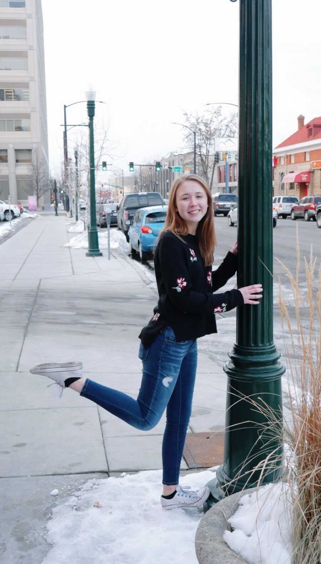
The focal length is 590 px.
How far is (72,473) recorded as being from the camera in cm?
364

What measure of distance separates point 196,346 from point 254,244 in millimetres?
635

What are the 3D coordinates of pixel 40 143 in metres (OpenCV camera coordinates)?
(-15.18, -17.61, 74.94)

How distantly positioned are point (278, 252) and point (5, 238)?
12.9 metres

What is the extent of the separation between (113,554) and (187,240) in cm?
153

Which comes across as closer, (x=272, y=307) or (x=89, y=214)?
(x=272, y=307)

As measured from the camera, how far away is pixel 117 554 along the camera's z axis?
2758 millimetres

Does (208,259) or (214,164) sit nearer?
(208,259)

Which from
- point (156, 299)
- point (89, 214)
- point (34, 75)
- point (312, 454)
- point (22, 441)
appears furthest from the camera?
point (34, 75)

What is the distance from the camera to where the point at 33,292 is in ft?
35.7

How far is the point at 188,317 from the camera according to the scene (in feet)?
9.48

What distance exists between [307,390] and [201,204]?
112cm

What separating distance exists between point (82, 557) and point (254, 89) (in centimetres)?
234

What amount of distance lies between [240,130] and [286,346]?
1114mm

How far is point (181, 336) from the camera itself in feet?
9.40

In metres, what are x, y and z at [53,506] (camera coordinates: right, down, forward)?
(-0.59, 1.23, 3.24)

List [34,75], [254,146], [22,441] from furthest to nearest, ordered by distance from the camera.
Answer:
[34,75] > [22,441] > [254,146]

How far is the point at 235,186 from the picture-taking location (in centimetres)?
7806

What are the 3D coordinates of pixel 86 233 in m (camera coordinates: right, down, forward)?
(-2.95, -1.96, 23.64)

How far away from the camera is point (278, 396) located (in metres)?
2.87

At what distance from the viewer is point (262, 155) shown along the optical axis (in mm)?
2807

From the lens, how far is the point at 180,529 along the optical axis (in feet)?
9.71

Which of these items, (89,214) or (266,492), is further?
(89,214)
